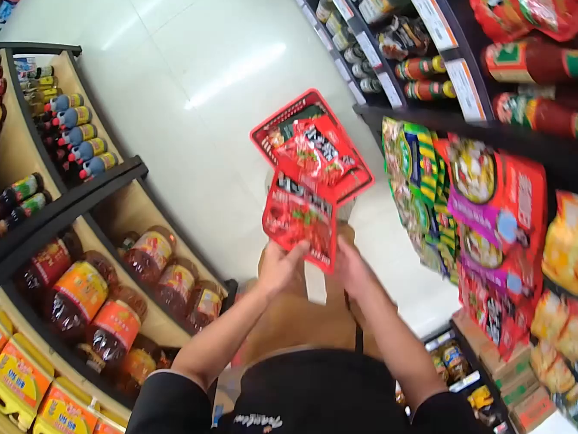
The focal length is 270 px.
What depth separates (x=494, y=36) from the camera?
22.9 centimetres

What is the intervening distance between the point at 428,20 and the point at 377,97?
1.868ft

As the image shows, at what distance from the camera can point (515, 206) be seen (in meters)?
0.269

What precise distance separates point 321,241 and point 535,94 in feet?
1.525

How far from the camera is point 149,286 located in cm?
84.2

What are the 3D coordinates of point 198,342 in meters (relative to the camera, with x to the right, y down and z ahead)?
(-0.148, 0.200, 0.375)

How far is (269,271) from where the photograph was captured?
462 millimetres

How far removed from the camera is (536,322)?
235mm

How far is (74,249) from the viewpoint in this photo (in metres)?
0.622

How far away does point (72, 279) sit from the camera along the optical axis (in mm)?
519

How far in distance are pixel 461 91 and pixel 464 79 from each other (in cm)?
2.3

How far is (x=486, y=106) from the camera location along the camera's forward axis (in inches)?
10.93

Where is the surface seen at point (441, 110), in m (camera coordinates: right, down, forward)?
(0.337, -0.237, 0.488)

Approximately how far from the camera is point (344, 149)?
0.978m

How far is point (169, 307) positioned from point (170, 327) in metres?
0.103

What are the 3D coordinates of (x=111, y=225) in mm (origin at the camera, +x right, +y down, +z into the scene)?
(-732, 40, 915)
